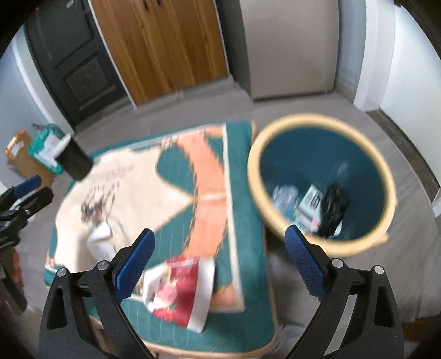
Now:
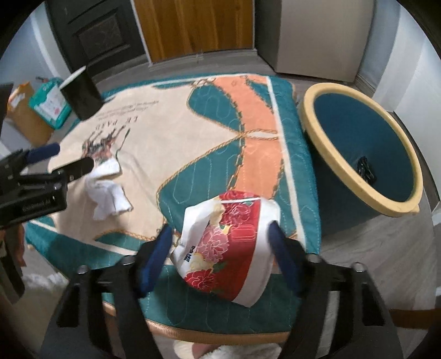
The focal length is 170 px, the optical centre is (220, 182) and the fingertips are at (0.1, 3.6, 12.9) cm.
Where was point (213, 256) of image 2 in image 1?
[168, 299]
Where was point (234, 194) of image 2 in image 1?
[178, 260]
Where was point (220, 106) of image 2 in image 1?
[181, 170]
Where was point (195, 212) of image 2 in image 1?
[150, 273]
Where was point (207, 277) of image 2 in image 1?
[166, 311]
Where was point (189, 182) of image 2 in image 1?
[157, 245]
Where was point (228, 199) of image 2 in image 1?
[173, 264]
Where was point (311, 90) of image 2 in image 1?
[261, 136]
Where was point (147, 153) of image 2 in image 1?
[128, 219]
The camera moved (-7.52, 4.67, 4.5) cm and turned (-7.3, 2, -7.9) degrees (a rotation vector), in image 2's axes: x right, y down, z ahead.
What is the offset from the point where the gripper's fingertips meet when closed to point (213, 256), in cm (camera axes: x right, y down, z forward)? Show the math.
Same point in image 1: (168, 299)
Lens distortion: too large to triangulate
Depth by eye ≈ 11.7 cm
Right of the camera ≈ -0.5 cm
Down from the camera ≈ 5.4 cm
From the fingertips = (right, down, depth) − fingertips = (-0.5, 5.4, 11.7) − (0.1, 3.6, 12.9) = (-0.6, 1.8, -1.2) cm
Is that point where the fingertips would close? maybe
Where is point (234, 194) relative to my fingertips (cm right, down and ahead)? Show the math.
Same point in image 1: (178, 260)
Lens distortion: too large to triangulate
Depth by eye ≈ 13.7 cm
Right of the camera = (x − centre x) × depth ÷ focal length = (234 − 220) × 13.7 ÷ 170 = 1.1 cm
Down from the camera = (y − centre y) × depth ÷ focal length = (194 − 182) × 13.7 ÷ 170 = 1.0 cm
From the fingertips = (right, down, depth) − fingertips = (1.1, 1.0, 13.7) − (0.1, 3.6, 12.9) = (1.0, -2.6, 0.8) cm
Is that point where the fingertips would close? no
